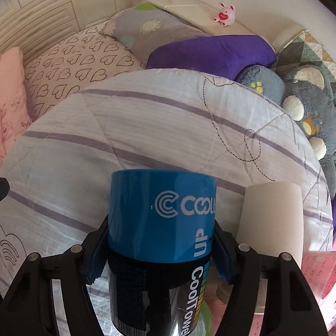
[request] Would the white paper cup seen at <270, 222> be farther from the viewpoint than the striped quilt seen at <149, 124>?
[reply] no
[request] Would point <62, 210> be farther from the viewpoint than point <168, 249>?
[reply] yes
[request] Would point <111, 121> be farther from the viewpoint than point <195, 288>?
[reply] yes
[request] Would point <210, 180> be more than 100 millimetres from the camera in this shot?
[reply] no
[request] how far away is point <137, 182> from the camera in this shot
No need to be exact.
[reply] around 69 millimetres
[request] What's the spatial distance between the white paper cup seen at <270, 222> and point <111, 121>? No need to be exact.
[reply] around 151 millimetres
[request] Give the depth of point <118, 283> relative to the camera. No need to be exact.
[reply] around 62 millimetres
